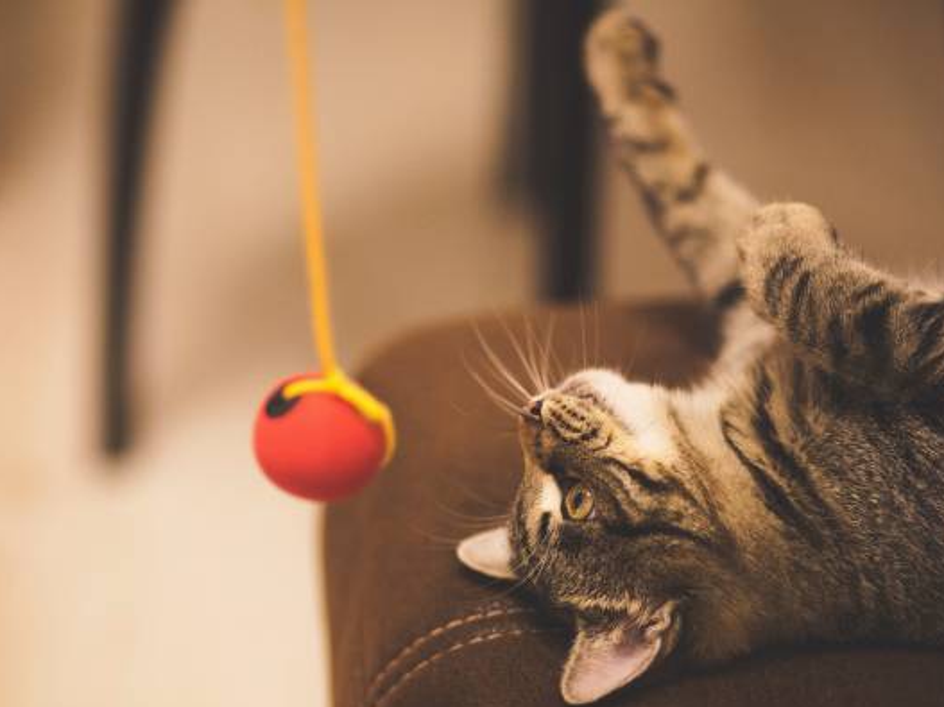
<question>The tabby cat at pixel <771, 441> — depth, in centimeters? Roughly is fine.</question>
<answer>About 53 cm</answer>
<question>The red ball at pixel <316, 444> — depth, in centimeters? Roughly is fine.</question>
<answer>About 42 cm</answer>
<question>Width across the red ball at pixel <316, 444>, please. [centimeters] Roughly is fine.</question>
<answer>About 4 cm</answer>
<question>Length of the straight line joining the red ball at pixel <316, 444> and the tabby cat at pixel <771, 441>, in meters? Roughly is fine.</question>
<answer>About 0.22 m</answer>
